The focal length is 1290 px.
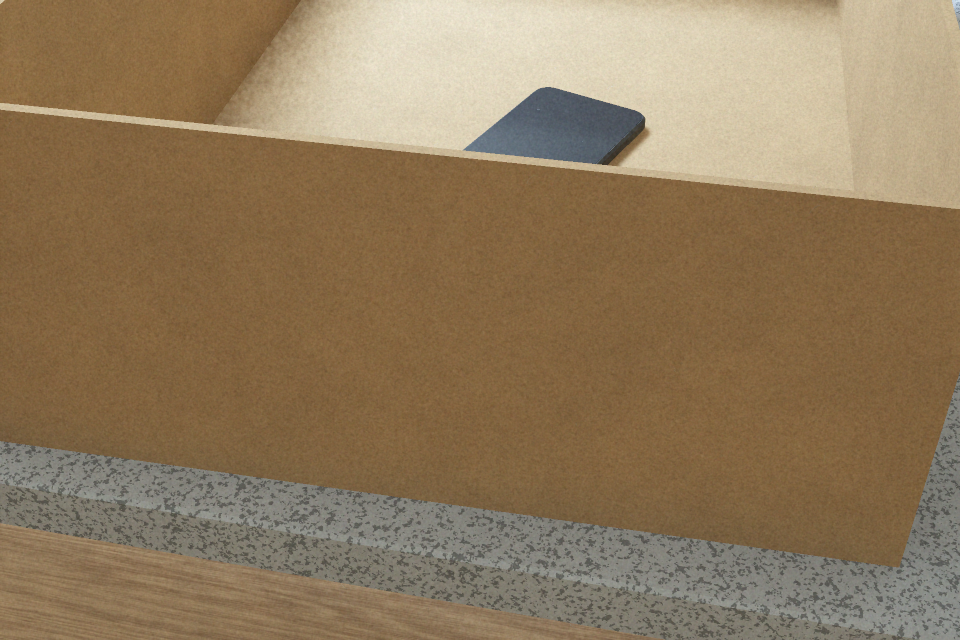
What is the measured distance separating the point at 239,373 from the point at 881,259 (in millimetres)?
253

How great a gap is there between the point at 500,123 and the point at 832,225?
382mm

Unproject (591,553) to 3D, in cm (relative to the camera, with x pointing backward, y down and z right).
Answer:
(-52.8, 9.6, 4.6)

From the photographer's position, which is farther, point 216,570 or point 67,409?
point 216,570

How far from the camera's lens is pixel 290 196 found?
1.534 feet

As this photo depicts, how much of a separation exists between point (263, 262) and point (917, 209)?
0.23m

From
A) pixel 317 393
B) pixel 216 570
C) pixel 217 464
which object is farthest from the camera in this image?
pixel 216 570

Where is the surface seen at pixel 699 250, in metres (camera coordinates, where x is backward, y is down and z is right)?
(-0.450, -0.024, 0.077)

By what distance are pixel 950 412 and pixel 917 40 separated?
0.570 ft

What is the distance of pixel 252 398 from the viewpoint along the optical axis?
1.746ft

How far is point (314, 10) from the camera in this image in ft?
3.08

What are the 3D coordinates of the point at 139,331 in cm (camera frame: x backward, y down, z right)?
(-52.1, 0.5, -13.8)

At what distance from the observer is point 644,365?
48.5 cm

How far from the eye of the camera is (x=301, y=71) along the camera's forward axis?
86.1 centimetres

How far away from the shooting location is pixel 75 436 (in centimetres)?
56.5

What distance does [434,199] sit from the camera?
1.500ft

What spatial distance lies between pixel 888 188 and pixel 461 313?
0.854 feet

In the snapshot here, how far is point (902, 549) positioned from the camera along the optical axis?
51.7cm

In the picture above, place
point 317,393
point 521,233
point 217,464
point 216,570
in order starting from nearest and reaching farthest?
point 521,233 → point 317,393 → point 217,464 → point 216,570

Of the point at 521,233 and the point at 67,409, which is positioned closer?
the point at 521,233

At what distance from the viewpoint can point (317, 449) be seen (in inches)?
21.39

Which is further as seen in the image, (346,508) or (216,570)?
(216,570)

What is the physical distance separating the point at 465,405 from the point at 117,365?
0.15 metres
